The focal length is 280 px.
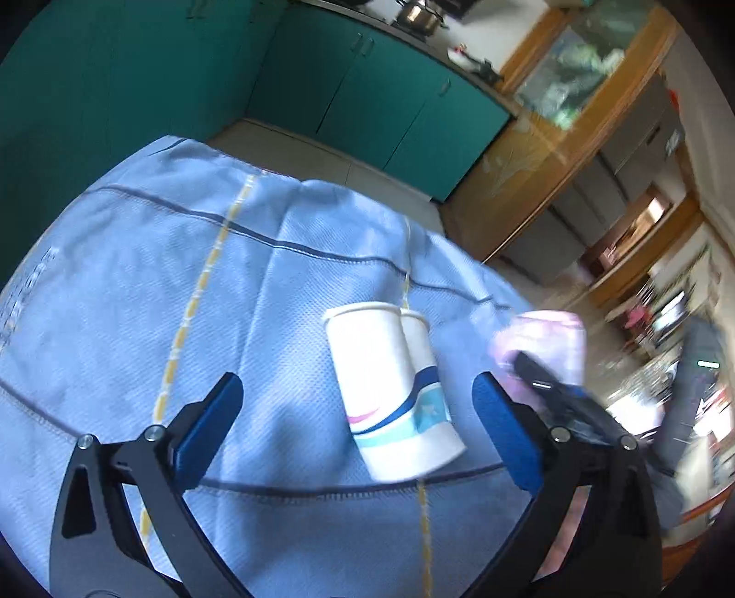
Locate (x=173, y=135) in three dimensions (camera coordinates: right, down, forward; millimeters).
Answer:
(-615, -539, 688)

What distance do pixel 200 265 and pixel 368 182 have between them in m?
1.388

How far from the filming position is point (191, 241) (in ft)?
0.551

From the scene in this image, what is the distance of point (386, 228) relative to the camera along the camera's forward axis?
0.849 ft

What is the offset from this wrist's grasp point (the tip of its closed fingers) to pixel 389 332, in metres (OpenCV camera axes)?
(0.016, -0.017, 0.007)

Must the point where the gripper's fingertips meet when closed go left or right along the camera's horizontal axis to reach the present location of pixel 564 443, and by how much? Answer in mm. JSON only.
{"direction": "right", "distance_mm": 62}

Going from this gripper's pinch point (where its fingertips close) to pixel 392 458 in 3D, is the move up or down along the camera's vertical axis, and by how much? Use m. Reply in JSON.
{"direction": "down", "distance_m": 0.040}

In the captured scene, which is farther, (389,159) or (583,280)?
(583,280)

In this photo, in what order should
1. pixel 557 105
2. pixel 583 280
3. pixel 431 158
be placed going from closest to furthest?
pixel 557 105
pixel 431 158
pixel 583 280

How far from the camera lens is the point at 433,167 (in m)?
1.457

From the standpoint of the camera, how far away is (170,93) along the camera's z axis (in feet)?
1.723

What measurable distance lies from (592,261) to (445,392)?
18.057 feet

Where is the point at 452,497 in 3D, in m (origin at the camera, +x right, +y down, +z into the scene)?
(0.064, 0.135, 0.146)

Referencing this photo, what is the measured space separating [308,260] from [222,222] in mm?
72

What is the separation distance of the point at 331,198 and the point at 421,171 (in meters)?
1.431

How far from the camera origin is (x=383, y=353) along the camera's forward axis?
0.130m

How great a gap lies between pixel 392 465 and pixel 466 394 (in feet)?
0.384

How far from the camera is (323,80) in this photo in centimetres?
110.6

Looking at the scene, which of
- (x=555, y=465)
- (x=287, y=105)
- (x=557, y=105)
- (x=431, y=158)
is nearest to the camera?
(x=555, y=465)

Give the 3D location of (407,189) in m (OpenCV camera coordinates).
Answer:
(0.301, -0.636, 1.586)

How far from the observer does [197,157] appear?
207mm

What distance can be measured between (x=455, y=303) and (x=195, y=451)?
0.248m

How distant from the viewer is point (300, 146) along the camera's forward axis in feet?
4.380

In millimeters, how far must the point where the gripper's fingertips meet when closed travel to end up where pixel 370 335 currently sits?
18

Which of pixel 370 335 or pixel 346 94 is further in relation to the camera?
pixel 346 94

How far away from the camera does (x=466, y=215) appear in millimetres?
1376

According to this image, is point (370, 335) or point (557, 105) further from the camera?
point (557, 105)
